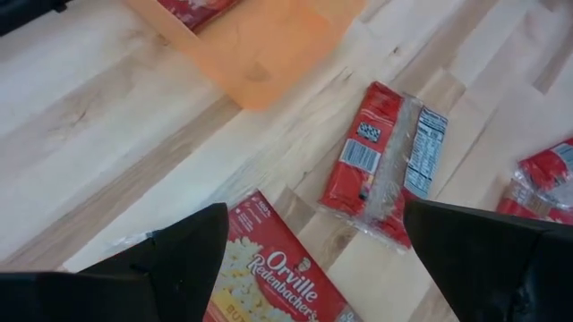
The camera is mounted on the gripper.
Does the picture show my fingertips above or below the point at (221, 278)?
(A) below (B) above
(B) above
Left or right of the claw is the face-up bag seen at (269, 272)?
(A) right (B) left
(B) left
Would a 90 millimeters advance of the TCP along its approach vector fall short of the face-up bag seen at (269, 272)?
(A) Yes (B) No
(A) Yes
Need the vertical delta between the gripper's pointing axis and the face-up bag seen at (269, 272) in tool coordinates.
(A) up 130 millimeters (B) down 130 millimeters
(B) down 130 millimeters
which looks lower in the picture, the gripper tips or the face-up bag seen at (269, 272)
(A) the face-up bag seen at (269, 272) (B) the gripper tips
(A) the face-up bag seen at (269, 272)
